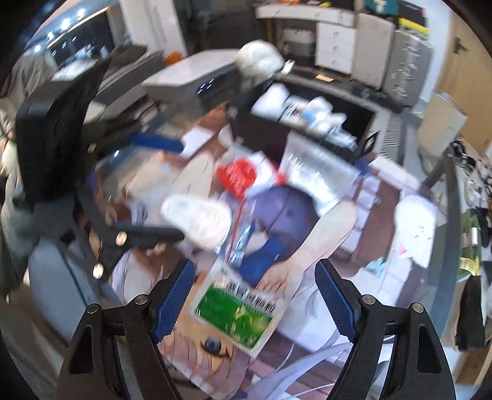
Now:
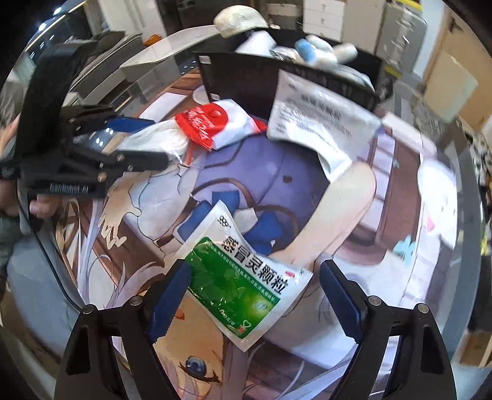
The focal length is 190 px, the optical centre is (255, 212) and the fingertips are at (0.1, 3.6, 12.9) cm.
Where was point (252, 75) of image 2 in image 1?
[268, 131]
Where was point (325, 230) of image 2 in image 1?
[314, 250]
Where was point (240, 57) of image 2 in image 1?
[260, 119]
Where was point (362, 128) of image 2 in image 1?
[345, 178]
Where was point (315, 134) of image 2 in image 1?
[311, 182]
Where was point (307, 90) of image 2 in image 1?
[307, 149]
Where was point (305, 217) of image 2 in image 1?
[300, 240]
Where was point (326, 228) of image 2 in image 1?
[314, 249]
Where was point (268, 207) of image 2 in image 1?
[274, 232]
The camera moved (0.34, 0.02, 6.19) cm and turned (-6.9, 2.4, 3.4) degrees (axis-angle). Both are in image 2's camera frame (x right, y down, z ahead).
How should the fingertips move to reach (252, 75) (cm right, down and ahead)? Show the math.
In image 1: (268, 131)
Lens distortion: too large to triangulate
Depth by eye ~ 13.3 cm
Right of the camera ~ -0.3 cm
Down from the camera ~ -11.9 cm
From the fingertips = (right, down, depth) - fingertips = (-0.3, -11.9, 13.3) - (0.1, 3.6, 12.9) = (-0.4, -15.5, 0.4) cm
Between the fingers? no
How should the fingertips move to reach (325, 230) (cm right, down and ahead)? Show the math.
In image 1: (314, 250)
Lens distortion: small
Without the rotation = (314, 250) rotated by (6.9, -2.4, -3.4) degrees = (306, 223)
Disparity in x = 306 - 325 = -19 px
Pixels from centre = 306 - 255 = 51 px
Depth = (focal length * move right - pixels from centre * move ahead) / disparity = (190 * 0.34 - 51 * 6.19) / (-19) = (64.6 - 315.69) / (-19) = -251.09 / (-19) = 13.2 cm
Right of the camera ~ 5.2 cm
Down from the camera ~ 1.3 cm
From the fingertips = (right, down, depth) - fingertips = (5.2, 1.3, 13.2) - (0.1, 3.6, 12.9) = (5.1, -2.3, 0.3) cm
Between the fingers? no
